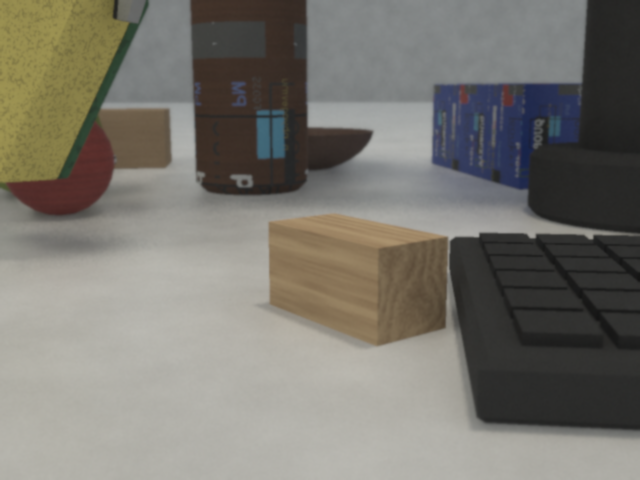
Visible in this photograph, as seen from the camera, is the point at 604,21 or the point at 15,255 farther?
the point at 604,21

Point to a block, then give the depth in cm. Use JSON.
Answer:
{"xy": [138, 136], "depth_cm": 63.6}

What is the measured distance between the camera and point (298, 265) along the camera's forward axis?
8.87 inches

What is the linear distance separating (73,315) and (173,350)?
47 mm

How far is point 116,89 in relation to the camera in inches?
131.35

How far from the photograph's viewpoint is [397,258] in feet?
0.66

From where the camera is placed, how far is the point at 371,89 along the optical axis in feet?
10.75

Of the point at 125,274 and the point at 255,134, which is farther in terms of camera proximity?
the point at 255,134

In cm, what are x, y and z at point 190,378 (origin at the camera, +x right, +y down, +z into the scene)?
(-3.0, 3.2, 18.0)

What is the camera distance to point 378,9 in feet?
10.54

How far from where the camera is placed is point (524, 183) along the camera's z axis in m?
0.50

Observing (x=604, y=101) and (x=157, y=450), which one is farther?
(x=604, y=101)

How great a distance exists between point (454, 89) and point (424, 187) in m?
0.13

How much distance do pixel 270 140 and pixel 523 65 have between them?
2.96 meters

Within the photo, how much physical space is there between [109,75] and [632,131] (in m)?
0.24

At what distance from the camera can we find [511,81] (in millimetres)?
3237

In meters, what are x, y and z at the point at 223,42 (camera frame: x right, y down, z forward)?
(-0.057, -0.117, 0.460)

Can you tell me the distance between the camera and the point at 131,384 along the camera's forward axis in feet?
0.58
